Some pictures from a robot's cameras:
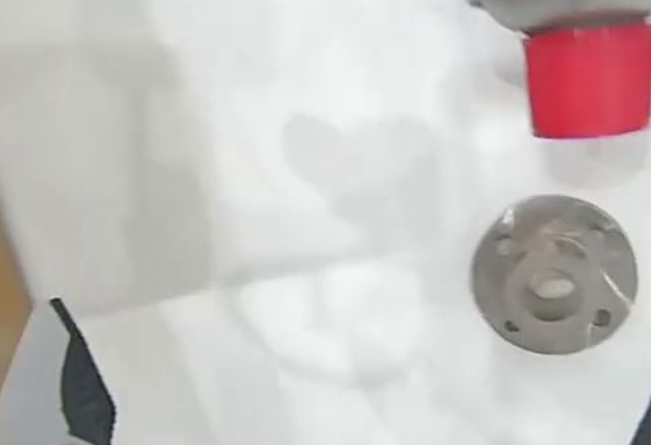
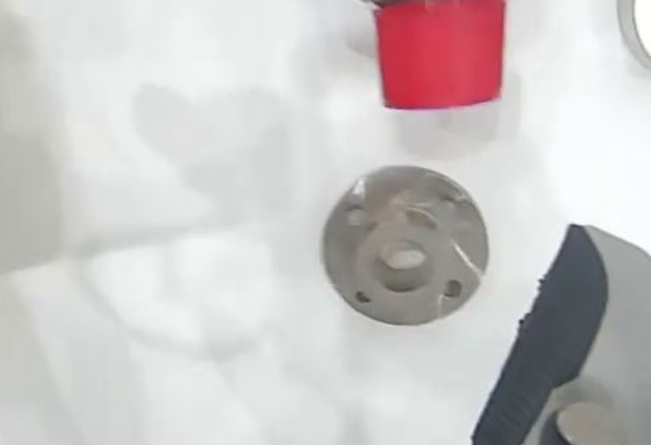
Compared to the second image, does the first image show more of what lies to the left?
yes
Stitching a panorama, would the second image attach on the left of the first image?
no
